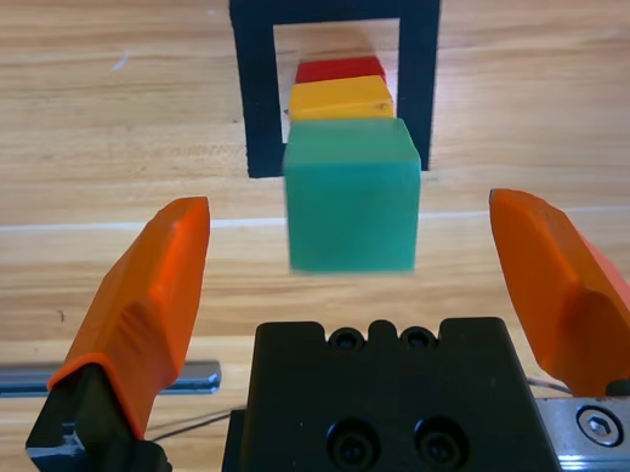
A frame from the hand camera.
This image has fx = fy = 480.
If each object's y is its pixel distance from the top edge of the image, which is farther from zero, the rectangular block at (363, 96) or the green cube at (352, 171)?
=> the green cube
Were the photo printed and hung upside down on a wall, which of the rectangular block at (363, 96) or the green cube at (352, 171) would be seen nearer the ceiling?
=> the green cube
